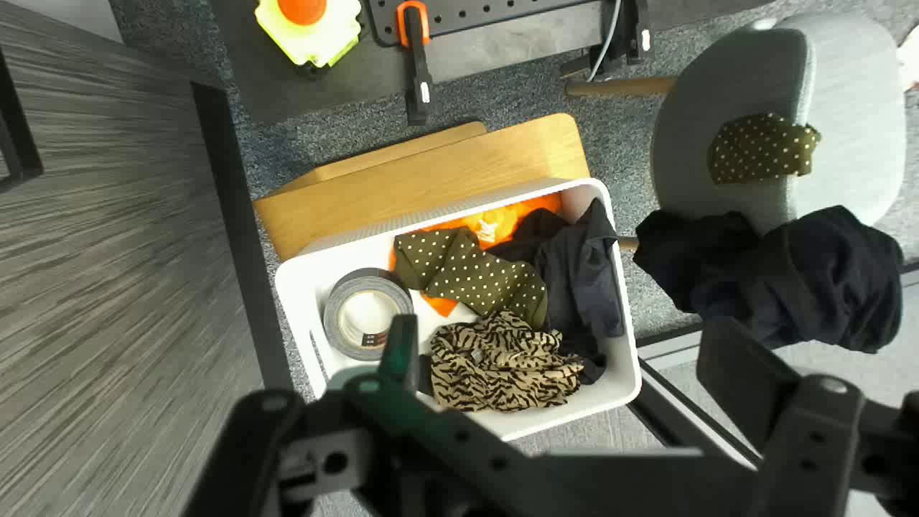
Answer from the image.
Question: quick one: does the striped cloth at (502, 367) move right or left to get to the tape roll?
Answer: left

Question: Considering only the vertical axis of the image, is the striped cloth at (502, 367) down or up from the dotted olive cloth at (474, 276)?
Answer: down

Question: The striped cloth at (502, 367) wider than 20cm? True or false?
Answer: false

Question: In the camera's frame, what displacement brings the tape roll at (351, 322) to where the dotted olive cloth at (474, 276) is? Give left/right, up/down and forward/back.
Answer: right: 17.1cm, up: 6.6cm and back: 5.1cm

